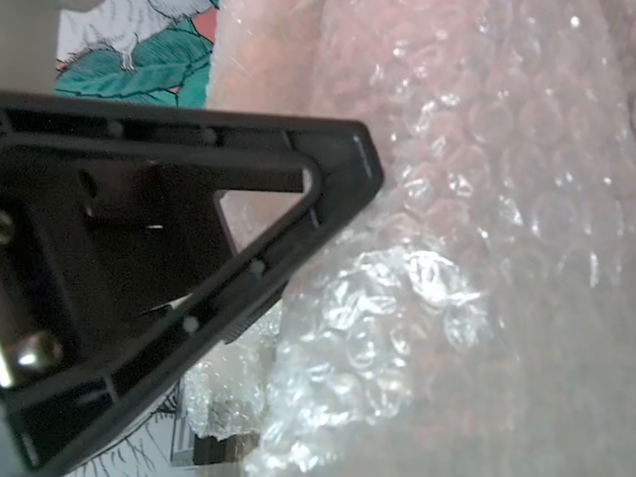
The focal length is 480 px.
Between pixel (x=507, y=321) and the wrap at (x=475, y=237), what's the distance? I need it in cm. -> roughly 1.6 cm
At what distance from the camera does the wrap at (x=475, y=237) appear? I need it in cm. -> 9.0 cm, roughly.
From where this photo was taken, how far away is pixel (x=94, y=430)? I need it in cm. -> 8.7 cm, roughly.
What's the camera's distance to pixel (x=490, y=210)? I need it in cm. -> 9.1 cm or so.
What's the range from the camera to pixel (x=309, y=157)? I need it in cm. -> I'd say 10.1 cm.
